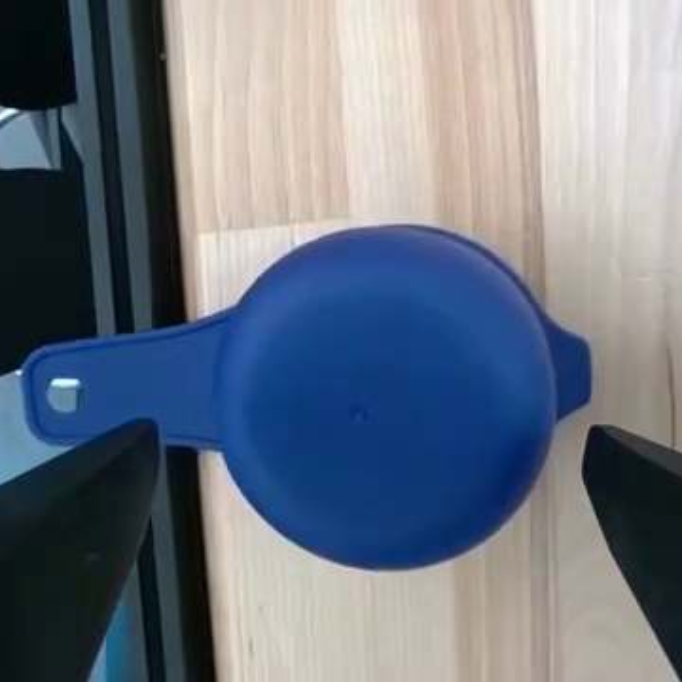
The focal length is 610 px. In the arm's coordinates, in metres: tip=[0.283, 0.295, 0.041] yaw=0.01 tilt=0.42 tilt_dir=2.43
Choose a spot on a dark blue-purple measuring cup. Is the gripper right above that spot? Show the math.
Dark blue-purple measuring cup: pixel (385, 398)
Going straight down, the gripper lands at: (383, 446)
Error right in the image: about 0.001 m
Error up in the image: about 0.009 m
Image right, in the arm's axes = (cos(yaw), sin(yaw)) = (cos(0.01), sin(0.01)) = (1.000, 0.010)
Image up, in the arm's axes = (-sin(yaw), cos(yaw)) = (-0.010, 1.000)
Move = error right * image right + error up * image up = 0.001 * (1.000, 0.010) + 0.009 * (-0.010, 1.000) = (0.001, 0.009) m
New position = tip + move = (0.283, 0.295) + (0.001, 0.009) = (0.284, 0.304) m
Distance to move = sqrt(0.001^2 + 0.009^2) = 0.009 m
Lined up (within 0.02 m)? 0.009 < 0.02, so yes
